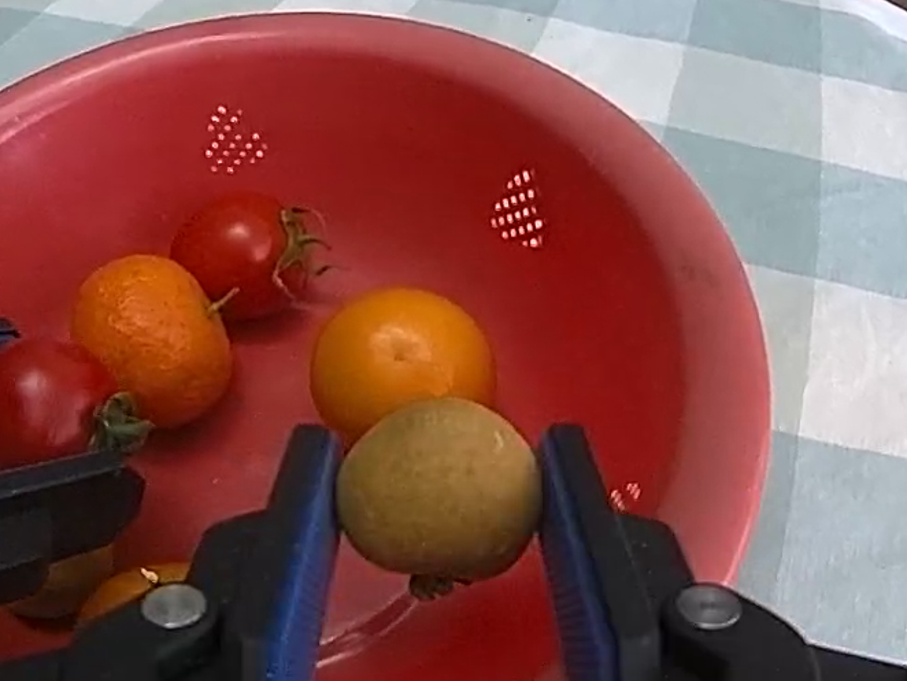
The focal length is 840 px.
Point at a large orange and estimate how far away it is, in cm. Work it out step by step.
Pixel: (398, 347)
Edge pixels: (311, 380), (482, 334)
Span in the image = sqrt((482 - 311)^2 + (380 - 334)^2) = 177 px
Real span: about 3.4 cm
Distance = focal length * real span / span in the image = 840 * 3.4 / 177 = 16.1 cm
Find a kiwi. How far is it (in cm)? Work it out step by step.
Pixel: (443, 495)
Edge pixels: (366, 433), (520, 556)
Span in the image = sqrt((520 - 366)^2 + (556 - 433)^2) = 197 px
Real span: about 2.6 cm
Distance = focal length * real span / span in the image = 840 * 2.6 / 197 = 11.1 cm
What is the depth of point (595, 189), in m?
0.169
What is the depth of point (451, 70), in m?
0.194
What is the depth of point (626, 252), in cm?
15.8
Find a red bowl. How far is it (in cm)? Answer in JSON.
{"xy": [458, 167], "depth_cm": 19.9}
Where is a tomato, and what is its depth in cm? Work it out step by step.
Pixel: (244, 247)
Edge pixels: (211, 202), (298, 301)
Span in the image = sqrt((298 - 211)^2 + (301 - 202)^2) = 132 px
Real span: about 3.2 cm
Distance = focal length * real span / span in the image = 840 * 3.2 / 132 = 20.4 cm
